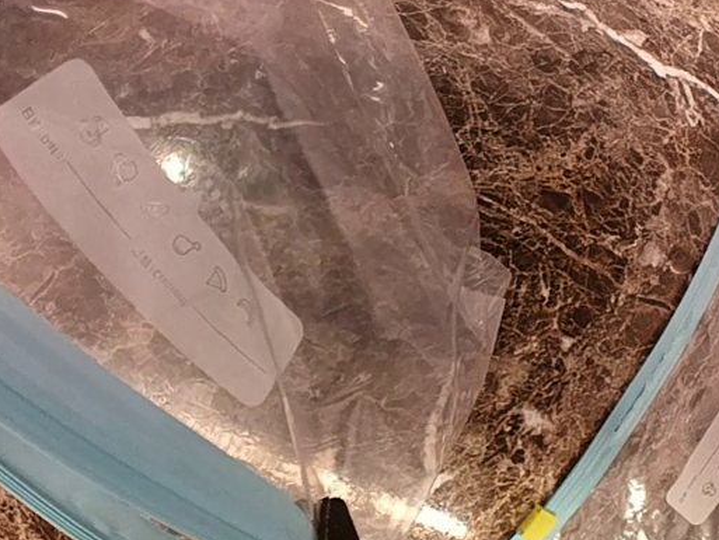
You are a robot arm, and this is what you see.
I'd like the distance from the camera to pixel (386, 28). Use a full sentence.
The camera is separated from pixel (386, 28) by 17.1 cm.
Give me the range from the camera to pixel (362, 470). Use a full sentence.
Pixel (362, 470) has a depth from the camera of 16.4 cm.
How far is pixel (667, 277) from me, looking through this camera? Use a full sentence.
Pixel (667, 277) sits 16.9 cm from the camera.
So how far away from us is pixel (296, 313) in this picture? Use a full sentence.
From the lens, pixel (296, 313) is about 16.6 cm away.
From where this photo was taken, how far away is pixel (433, 2)? Use a full sentence.
Pixel (433, 2) has a depth from the camera of 17.2 cm.
what depth is pixel (328, 184) at
Use a full sentence.
The distance from the camera to pixel (328, 184) is 16.9 cm.
What distance is pixel (52, 133) from the camera at? Use a full sentence.
Pixel (52, 133) is at a depth of 16.8 cm.
